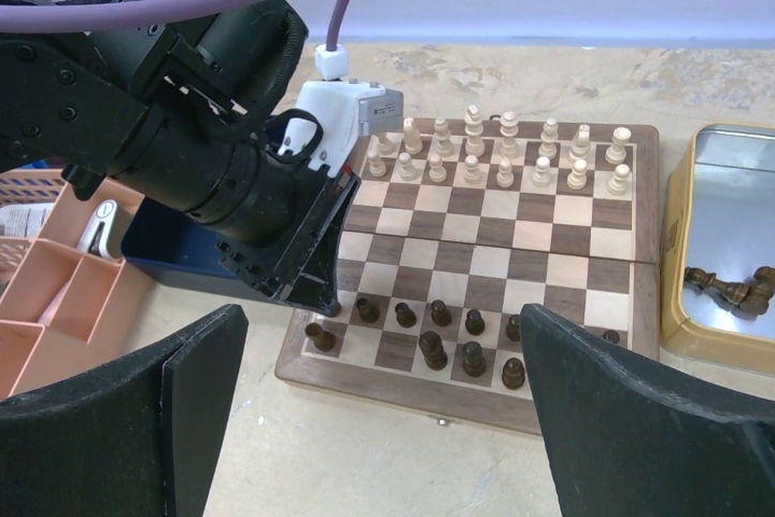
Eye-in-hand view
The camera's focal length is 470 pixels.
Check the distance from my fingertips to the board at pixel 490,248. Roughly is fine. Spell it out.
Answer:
Twenty-seven centimetres.
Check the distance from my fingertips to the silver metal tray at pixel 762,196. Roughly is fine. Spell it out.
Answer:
Forty-one centimetres.
